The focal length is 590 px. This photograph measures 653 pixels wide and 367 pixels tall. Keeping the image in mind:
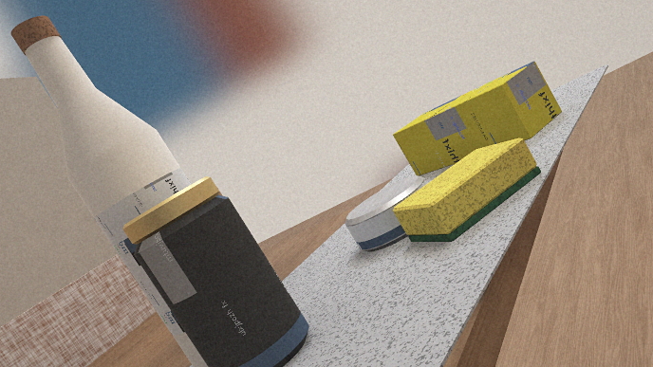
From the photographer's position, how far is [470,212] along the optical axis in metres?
0.431

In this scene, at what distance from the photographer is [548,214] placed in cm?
244.4

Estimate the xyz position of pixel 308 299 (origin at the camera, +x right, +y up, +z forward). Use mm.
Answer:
(-15, -99, 502)

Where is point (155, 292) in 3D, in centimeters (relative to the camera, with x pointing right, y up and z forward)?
(-13.0, -8.3, 45.3)

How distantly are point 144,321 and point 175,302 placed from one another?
0.596 m

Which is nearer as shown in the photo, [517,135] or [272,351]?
[272,351]

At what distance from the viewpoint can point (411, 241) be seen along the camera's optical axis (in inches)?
18.98

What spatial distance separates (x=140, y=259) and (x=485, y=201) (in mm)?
247

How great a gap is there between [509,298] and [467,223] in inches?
3.72

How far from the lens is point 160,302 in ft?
1.489

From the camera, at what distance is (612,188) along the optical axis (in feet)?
7.577

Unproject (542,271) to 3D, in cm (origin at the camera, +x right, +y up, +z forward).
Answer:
(74.4, -30.4, 198.7)

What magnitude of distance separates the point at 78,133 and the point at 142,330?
1.598 ft

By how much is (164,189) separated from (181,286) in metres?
0.102

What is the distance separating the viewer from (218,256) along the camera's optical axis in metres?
0.374

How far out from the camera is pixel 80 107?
449mm

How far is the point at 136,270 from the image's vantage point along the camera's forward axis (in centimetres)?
45.4

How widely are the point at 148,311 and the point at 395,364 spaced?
72.7cm

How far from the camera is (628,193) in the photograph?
2.170 meters
